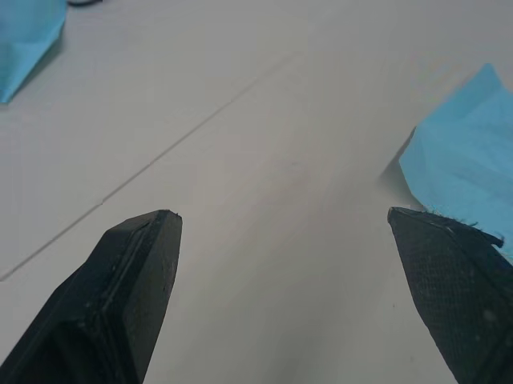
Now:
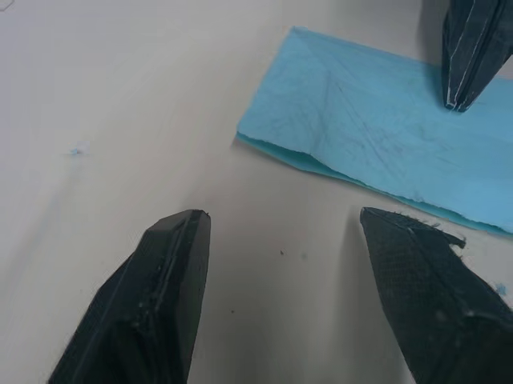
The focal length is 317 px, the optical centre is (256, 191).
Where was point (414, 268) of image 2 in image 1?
on the gripper
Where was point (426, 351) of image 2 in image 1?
on the gripper
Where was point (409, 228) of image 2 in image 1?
on the gripper
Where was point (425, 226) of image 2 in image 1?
on the gripper
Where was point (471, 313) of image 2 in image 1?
on the gripper
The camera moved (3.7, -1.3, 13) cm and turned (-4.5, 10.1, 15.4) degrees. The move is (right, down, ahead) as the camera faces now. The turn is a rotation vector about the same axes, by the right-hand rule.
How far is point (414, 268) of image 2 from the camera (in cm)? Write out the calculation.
Same point in image 1: it moves with the camera, so can't triangulate
Depth ≈ 6.8 cm
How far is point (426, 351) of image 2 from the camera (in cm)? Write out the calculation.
Same point in image 1: it moves with the camera, so can't triangulate
Depth ≈ 6.3 cm
